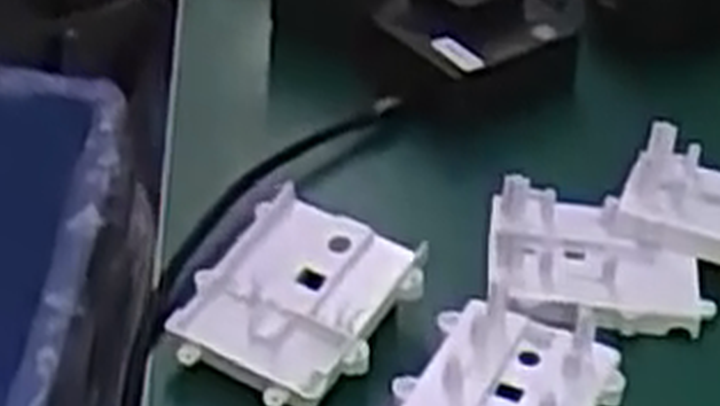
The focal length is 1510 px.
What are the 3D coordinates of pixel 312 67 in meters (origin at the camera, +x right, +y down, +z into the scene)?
(-0.021, -0.061, 0.680)

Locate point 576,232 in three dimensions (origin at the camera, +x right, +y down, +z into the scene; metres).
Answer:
(0.084, 0.012, 0.583)

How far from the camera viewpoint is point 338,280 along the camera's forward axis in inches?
21.31

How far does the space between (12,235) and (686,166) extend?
1.629 ft

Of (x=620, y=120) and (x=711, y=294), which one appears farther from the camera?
(x=620, y=120)

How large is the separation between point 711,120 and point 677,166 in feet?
0.322

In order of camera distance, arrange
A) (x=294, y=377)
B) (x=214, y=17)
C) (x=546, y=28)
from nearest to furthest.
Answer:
(x=294, y=377) < (x=546, y=28) < (x=214, y=17)

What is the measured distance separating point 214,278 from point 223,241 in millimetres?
19

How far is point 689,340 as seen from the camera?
0.555m

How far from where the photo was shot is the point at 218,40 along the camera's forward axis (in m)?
0.713

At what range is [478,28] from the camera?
643 millimetres

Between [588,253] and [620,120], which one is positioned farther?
[620,120]

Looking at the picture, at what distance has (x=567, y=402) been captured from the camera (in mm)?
514

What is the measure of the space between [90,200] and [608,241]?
14.59 inches

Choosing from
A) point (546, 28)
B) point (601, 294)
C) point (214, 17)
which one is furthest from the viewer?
point (214, 17)

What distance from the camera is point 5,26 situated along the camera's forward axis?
173.9 cm

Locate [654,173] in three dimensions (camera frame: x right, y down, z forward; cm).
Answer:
(11.6, -1.2, 59.2)

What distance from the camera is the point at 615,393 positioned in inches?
20.79

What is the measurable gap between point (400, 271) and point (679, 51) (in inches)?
9.19

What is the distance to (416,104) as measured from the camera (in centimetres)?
65.3

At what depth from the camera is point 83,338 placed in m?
0.799

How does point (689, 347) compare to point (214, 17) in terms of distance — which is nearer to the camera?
point (689, 347)

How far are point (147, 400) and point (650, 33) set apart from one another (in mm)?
316
